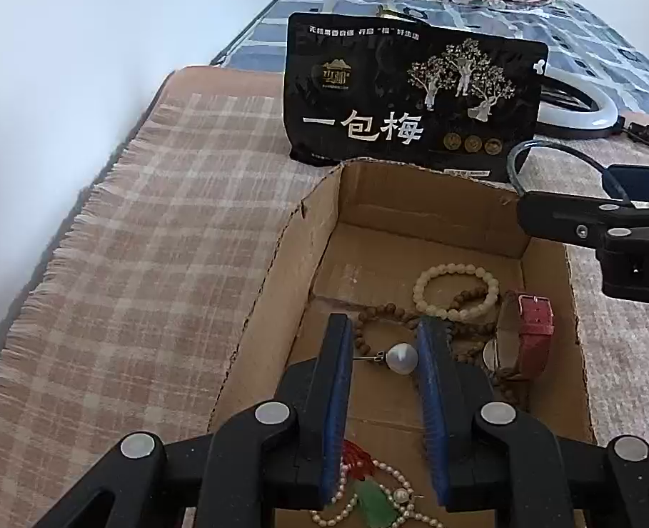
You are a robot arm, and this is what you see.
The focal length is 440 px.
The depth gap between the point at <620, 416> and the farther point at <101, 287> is 0.076 m.
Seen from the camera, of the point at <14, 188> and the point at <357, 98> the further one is the point at <357, 98>.
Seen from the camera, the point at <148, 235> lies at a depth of 0.353 m.
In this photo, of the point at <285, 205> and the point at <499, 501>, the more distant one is the point at <285, 205>.
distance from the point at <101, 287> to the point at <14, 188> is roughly 0.114 m
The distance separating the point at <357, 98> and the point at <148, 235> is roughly 0.220 m.
